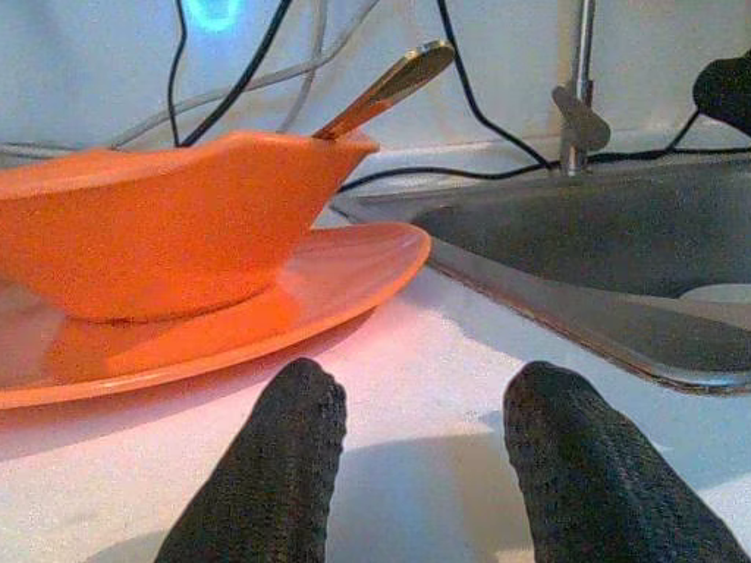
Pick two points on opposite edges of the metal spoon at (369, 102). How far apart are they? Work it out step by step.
Real size ≈ 4.8 cm
Edges: (322, 138), (448, 44)
Size in the image = √((448 - 322)² + (138 - 44)²) = 157 px
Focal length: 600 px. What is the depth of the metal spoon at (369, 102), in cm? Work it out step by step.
Distance from the camera = focal length · real size / size in the image = 600 · 4.8 / 157 = 18.3 cm
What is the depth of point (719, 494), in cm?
12.3
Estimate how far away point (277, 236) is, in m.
0.222
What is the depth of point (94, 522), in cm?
12.6
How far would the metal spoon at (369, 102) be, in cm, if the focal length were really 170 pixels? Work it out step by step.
Distance from the camera = focal length · real size / size in the image = 170 · 4.8 / 157 = 5.2 cm
